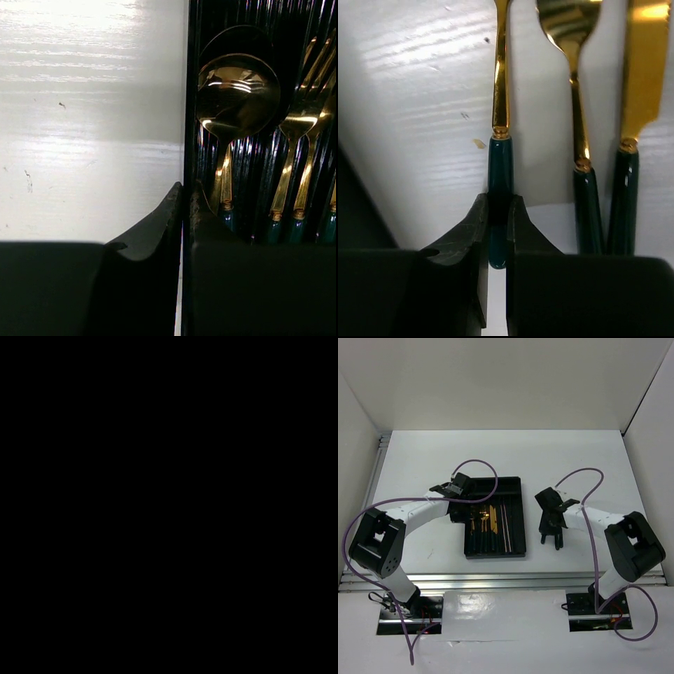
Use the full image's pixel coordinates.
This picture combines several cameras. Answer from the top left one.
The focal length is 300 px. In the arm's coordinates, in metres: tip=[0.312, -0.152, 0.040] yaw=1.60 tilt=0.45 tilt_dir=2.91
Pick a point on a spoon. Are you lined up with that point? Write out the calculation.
Spoon: pixel (236, 92)
Going straight down, the gripper lands at: (183, 161)
Offset right in the image: about 0.027 m
Offset up in the image: about 0.041 m
Image right, in the arm's axes = (cos(yaw), sin(yaw)) = (cos(1.60), sin(1.60)) = (-0.029, 1.000)
Image up, in the arm's axes = (-sin(yaw), cos(yaw)) = (-1.000, -0.029)
Move = offset right * image right + offset up * image up = 0.027 * (-0.029, 1.000) + 0.041 * (-1.000, -0.029) = (-0.042, 0.026) m
New position = tip + move = (0.312, -0.152) + (-0.042, 0.026) = (0.270, -0.126) m
Length of the move = sqrt((-0.042)^2 + 0.026^2) = 0.049 m
Lined up (within 0.02 m)? 0.049 >= 0.02, so no
